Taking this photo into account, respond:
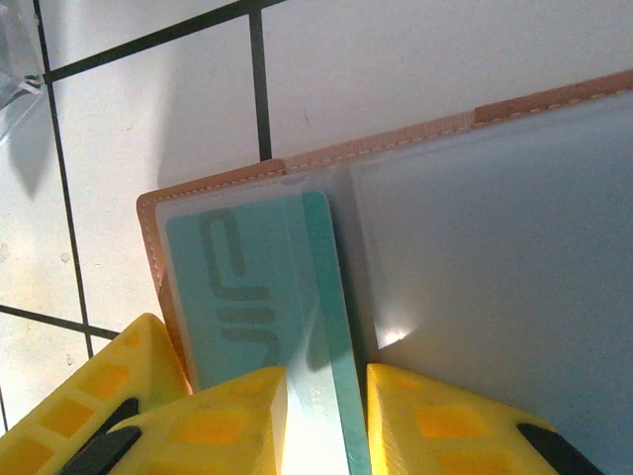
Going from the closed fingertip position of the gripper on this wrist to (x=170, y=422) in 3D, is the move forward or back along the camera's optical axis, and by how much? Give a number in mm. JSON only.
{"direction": "back", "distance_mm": 28}

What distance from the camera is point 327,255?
0.295 ft

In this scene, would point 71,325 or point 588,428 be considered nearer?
point 588,428

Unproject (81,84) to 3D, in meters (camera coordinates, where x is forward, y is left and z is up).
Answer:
(0.138, 0.083, 0.056)

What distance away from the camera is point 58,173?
0.15 m

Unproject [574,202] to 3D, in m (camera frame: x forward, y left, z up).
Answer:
(0.065, -0.044, 0.007)

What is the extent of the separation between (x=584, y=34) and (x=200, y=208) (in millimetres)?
93

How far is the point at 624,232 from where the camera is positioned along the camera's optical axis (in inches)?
2.41

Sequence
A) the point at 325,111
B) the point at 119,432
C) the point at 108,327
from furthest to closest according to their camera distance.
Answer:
1. the point at 108,327
2. the point at 325,111
3. the point at 119,432

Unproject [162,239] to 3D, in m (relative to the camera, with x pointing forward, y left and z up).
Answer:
(0.118, 0.047, 0.001)

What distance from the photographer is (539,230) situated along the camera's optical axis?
0.07 meters

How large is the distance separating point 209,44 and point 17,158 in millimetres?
120

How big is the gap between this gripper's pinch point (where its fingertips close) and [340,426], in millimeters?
12

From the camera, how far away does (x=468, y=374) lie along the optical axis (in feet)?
0.26

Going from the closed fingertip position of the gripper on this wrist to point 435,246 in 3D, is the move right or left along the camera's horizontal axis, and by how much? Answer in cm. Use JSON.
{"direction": "right", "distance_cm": 2.2}

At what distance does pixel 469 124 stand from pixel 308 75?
1.56 inches

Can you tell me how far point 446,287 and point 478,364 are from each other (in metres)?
0.02

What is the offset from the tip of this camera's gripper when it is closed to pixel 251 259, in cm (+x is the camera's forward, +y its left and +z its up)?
(0.8, 1.9, 3.0)

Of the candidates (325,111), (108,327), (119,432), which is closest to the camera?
(119,432)

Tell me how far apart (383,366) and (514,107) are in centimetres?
5.9

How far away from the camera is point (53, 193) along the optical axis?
0.520 feet

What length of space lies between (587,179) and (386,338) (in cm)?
5.0

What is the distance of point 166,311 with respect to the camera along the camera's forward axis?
5.03 inches

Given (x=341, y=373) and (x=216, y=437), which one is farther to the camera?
(x=341, y=373)

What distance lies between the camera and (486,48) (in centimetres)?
7.3

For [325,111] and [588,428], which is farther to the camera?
[325,111]

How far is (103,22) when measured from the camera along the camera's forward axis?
0.13 metres
